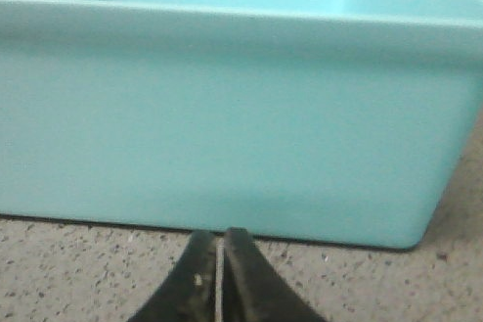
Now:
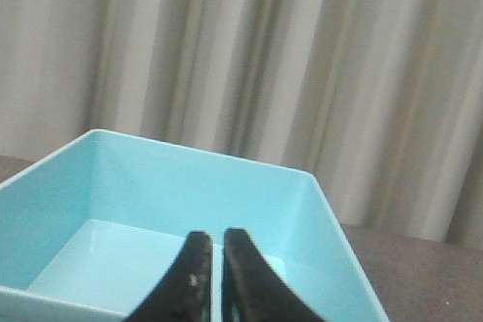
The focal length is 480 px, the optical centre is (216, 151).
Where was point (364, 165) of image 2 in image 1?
out of view
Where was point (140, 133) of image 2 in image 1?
out of view
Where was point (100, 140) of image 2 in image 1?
out of view
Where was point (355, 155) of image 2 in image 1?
out of view
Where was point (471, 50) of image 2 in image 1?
out of view
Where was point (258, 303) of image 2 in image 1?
on the gripper
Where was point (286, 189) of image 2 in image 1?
out of view
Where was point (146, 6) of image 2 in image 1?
out of view
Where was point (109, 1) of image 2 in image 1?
out of view
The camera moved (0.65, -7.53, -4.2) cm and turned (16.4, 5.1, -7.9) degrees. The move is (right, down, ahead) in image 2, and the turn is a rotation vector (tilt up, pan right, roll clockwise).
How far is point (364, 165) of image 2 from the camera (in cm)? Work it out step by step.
Match in image 1: out of view, so can't triangulate
Estimated depth ~ 69.6 cm
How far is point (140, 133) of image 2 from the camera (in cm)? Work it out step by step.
Match in image 1: out of view, so can't triangulate
Estimated depth ~ 68.1 cm
